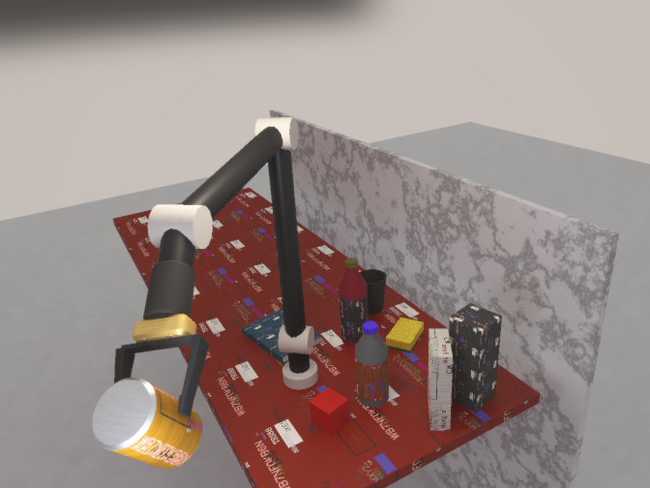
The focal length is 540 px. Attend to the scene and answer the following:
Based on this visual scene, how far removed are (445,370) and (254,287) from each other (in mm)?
788

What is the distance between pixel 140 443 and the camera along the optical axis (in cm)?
54.6

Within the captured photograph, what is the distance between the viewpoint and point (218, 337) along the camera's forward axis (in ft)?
4.623

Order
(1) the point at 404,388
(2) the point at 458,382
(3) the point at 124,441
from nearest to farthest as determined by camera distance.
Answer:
(3) the point at 124,441 → (2) the point at 458,382 → (1) the point at 404,388

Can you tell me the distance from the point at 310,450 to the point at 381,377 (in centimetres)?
20.2

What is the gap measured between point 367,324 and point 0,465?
192.3 cm

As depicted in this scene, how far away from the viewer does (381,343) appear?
1.088 meters

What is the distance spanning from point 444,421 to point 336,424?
213 mm

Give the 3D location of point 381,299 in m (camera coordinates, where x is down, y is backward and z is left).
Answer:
(0.149, -1.437, -0.153)

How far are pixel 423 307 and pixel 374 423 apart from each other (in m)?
0.689

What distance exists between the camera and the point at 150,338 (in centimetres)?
64.7

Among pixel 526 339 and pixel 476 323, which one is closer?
pixel 476 323

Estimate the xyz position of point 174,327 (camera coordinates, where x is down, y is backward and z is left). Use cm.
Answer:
(9.9, -63.9, 17.7)

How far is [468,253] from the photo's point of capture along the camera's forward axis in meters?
1.447

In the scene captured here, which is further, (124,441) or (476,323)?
(476,323)

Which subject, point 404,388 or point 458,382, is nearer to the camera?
point 458,382

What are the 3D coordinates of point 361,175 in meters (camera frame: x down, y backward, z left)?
(-0.235, -1.853, -0.127)

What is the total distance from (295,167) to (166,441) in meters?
1.847

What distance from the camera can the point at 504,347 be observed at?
4.647 ft

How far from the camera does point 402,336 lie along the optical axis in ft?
4.266

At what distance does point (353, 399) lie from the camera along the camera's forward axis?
1156 mm

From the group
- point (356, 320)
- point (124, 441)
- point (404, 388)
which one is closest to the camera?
point (124, 441)

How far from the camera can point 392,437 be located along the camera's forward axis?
1.050 metres
